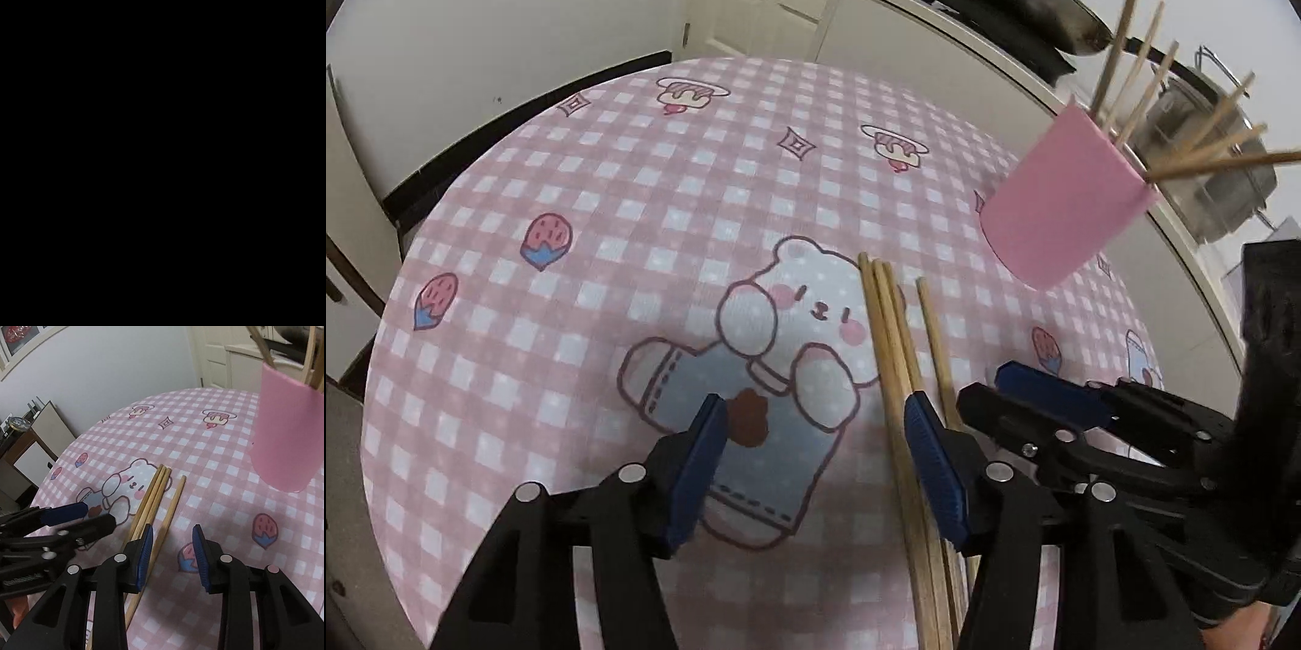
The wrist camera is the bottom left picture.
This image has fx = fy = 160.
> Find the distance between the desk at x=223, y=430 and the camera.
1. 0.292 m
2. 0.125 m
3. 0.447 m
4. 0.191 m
4
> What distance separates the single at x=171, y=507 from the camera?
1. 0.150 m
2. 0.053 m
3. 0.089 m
1
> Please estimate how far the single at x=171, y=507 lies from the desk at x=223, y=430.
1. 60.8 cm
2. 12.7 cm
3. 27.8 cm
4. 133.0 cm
2
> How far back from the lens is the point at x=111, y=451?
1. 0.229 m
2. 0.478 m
1
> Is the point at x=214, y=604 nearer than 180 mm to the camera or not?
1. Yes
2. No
1
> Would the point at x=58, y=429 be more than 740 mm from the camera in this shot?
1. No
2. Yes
2
